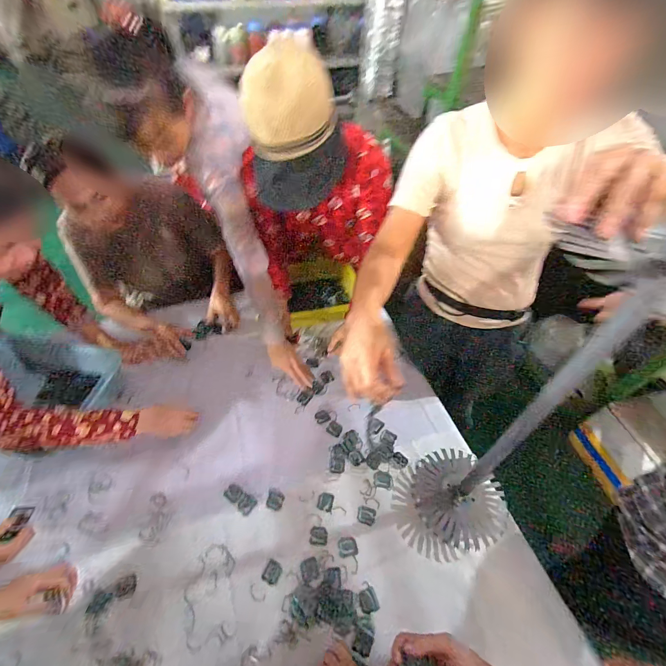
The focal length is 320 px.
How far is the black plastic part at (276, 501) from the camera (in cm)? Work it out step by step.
Endpoints: (278, 490), (272, 510)
Physical span ≈ 4.9 cm
Span in the image = sqrt((278 - 272)^2 + (510 - 490)^2) = 21 px
Distance from the camera = focal length * physical span / span in the image = 320 * 4.9 / 21 = 74.7 cm
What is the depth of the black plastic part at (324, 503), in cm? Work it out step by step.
Endpoints: (329, 492), (324, 512)
Physical span ≈ 4.6 cm
Span in the image = sqrt((329 - 324)^2 + (512 - 492)^2) = 21 px
Distance from the camera = focal length * physical span / span in the image = 320 * 4.6 / 21 = 70.1 cm
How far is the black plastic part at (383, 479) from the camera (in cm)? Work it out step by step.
Endpoints: (373, 479), (392, 479)
Physical span ≈ 4.7 cm
Span in the image = 392 - 373 = 19 px
Distance from the camera = focal length * physical span / span in the image = 320 * 4.7 / 19 = 79.2 cm
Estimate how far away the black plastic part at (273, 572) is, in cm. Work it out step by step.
Endpoints: (277, 561), (266, 583)
Physical span ≈ 5.1 cm
Span in the image = sqrt((277 - 266)^2 + (583 - 561)^2) = 25 px
Distance from the camera = focal length * physical span / span in the image = 320 * 5.1 / 25 = 65.3 cm
